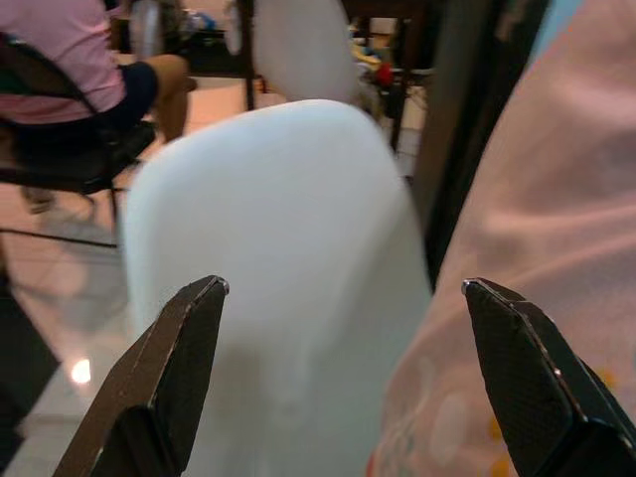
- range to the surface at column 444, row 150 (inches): 19.3
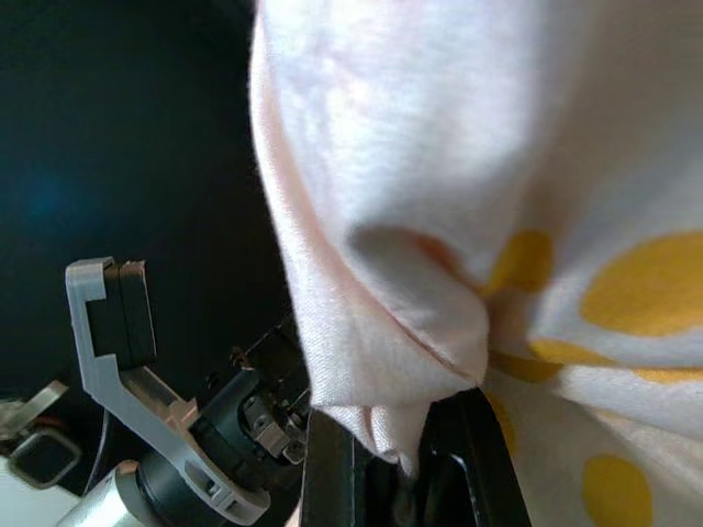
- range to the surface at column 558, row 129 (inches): 2.5
